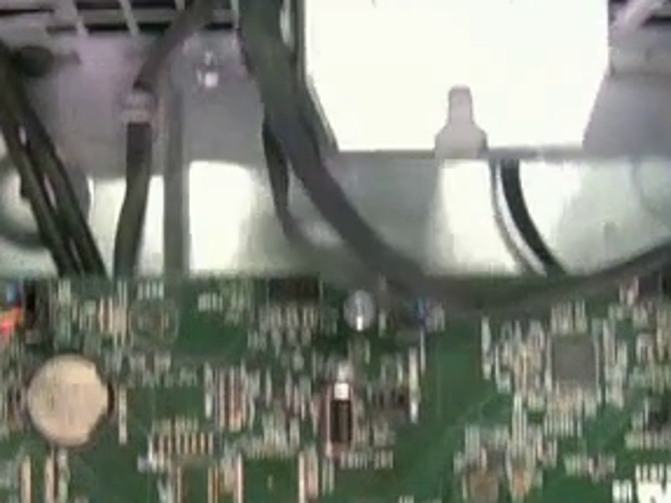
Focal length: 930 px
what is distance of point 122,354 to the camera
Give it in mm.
Somewhere near 223 mm.
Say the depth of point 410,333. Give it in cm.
It's 22.9 cm away.
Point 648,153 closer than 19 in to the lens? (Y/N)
Y
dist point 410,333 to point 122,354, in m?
I get 0.070 m.
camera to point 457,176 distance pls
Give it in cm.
It's about 25.0 cm away.
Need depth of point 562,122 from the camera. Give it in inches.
It's 6.1 in away.
